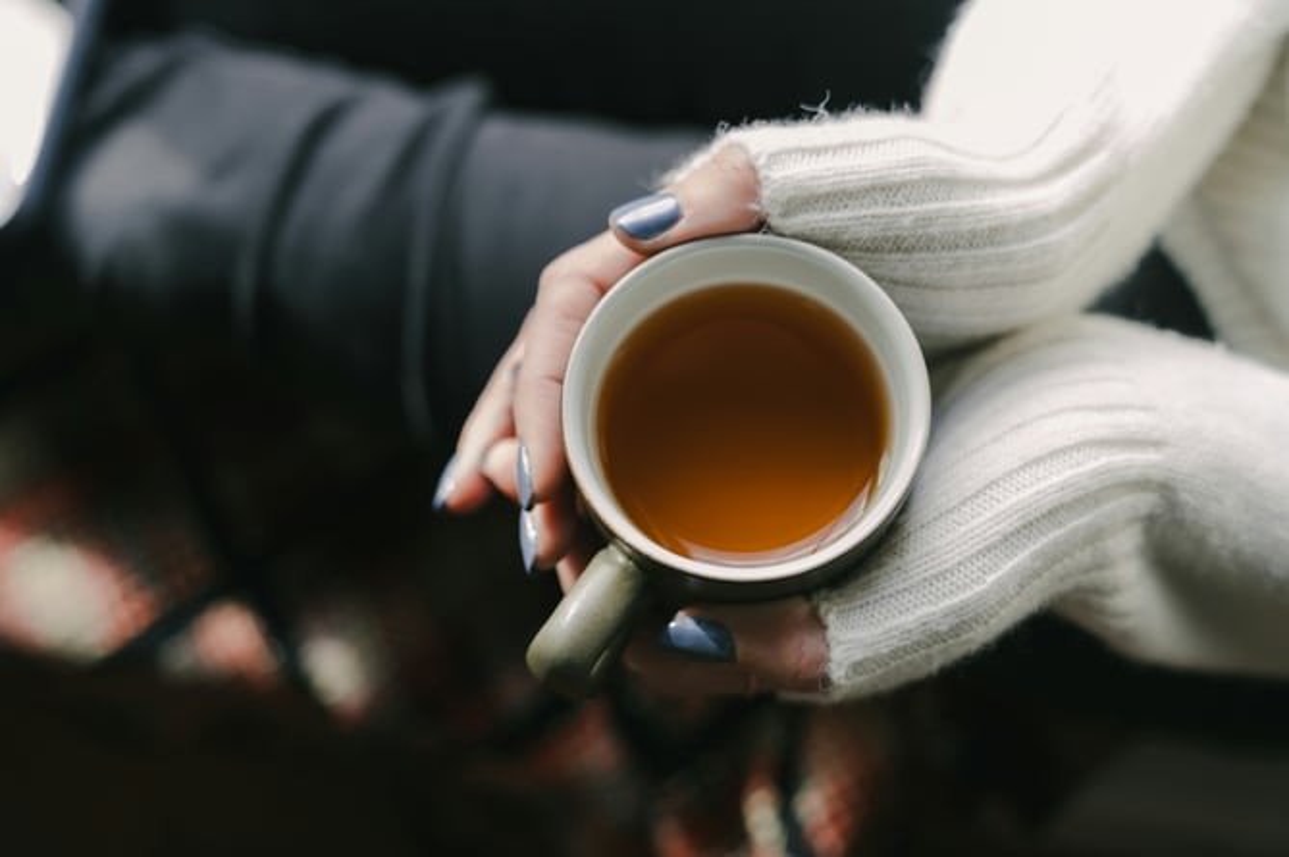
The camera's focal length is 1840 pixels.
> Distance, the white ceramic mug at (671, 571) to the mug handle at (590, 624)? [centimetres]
2.2 cm
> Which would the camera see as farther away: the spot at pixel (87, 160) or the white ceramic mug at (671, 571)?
the spot at pixel (87, 160)
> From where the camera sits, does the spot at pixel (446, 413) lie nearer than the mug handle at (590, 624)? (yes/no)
no
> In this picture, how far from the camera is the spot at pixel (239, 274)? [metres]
0.589 m
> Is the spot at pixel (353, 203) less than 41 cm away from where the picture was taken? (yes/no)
no
